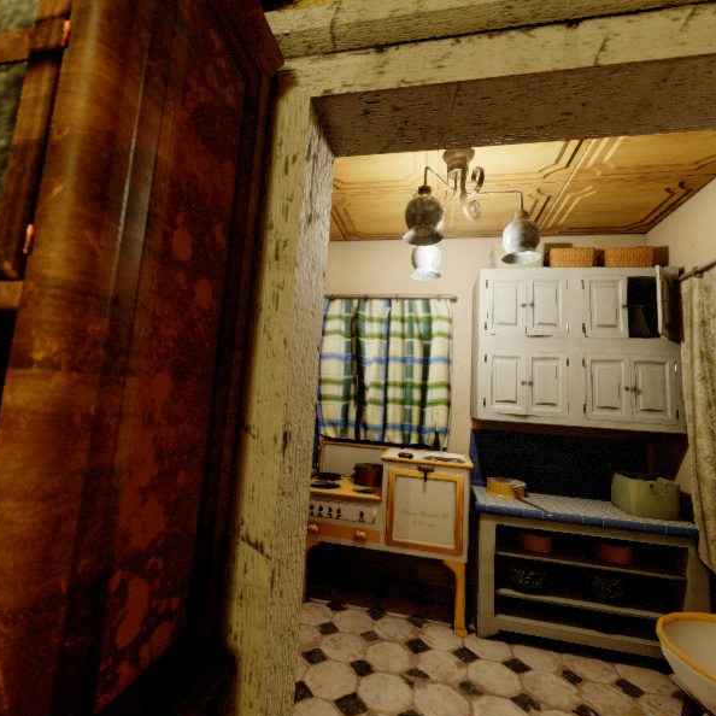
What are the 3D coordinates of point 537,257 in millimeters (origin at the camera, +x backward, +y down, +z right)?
(-2161, -565, 998)

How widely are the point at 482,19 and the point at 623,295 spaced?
249cm

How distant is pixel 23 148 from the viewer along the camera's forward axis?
1.41 feet

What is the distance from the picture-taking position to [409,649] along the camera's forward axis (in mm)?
2339

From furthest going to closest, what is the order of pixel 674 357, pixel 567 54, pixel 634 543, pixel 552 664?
1. pixel 634 543
2. pixel 674 357
3. pixel 552 664
4. pixel 567 54

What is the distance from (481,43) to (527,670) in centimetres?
288

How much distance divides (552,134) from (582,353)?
2.13 m

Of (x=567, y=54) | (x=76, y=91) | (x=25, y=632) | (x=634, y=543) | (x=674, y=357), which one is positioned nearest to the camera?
(x=25, y=632)

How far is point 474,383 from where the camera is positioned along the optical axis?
305 centimetres

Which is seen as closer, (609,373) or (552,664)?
(552,664)

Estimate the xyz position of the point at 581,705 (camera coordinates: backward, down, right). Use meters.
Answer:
(-2.00, 1.73, 1.11)

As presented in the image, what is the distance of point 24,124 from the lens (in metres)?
0.43

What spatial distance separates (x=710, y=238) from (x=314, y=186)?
2.75 m

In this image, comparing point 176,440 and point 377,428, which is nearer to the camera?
point 176,440

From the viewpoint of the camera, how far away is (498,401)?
2773 mm

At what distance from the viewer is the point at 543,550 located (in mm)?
2596

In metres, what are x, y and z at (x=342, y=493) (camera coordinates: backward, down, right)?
(-2.76, 0.96, -0.11)

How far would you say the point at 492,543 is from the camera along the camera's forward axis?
2544mm

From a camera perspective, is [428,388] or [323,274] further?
[428,388]

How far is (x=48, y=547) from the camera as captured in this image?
406 millimetres

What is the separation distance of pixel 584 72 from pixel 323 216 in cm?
62

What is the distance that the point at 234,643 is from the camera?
75cm

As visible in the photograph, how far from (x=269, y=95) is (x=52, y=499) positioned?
905 millimetres
